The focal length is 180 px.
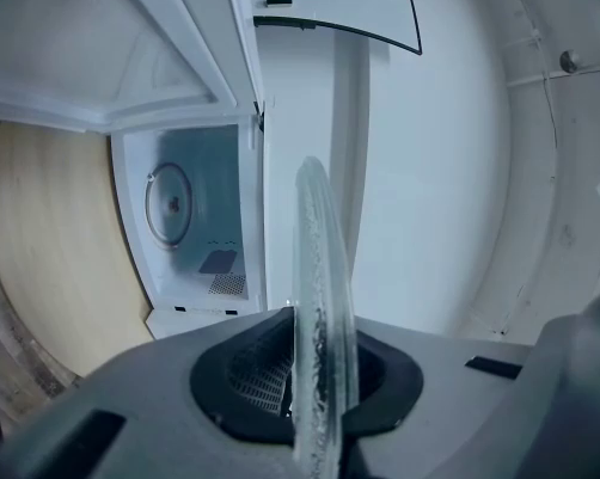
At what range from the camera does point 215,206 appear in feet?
1.564

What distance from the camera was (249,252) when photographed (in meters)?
0.271

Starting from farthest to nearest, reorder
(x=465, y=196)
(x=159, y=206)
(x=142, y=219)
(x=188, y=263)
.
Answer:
(x=465, y=196), (x=188, y=263), (x=159, y=206), (x=142, y=219)

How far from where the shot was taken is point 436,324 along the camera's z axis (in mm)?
1491

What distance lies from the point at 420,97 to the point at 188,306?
55.50 inches

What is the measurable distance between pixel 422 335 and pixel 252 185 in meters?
0.229

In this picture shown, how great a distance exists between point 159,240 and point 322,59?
1.222 metres

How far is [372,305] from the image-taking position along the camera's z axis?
1217 millimetres

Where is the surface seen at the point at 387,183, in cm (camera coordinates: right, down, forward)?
(49.5, -31.0, 92.1)

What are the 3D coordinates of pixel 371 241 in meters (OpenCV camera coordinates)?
(0.423, 0.018, 1.034)

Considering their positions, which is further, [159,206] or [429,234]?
[429,234]

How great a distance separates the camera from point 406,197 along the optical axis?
965mm

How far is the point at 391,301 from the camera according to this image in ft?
4.058

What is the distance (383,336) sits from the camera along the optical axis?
2.94 inches

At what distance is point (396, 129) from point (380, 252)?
0.734m

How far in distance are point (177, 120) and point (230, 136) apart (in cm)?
25.7

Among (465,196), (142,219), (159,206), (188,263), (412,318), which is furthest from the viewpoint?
(412,318)

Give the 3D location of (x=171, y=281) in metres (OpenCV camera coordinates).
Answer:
(-0.262, 0.091, 0.324)

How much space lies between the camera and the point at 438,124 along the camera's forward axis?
825mm

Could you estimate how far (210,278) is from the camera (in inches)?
13.80

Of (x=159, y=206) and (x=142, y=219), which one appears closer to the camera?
(x=142, y=219)

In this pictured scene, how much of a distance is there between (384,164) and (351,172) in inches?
7.98
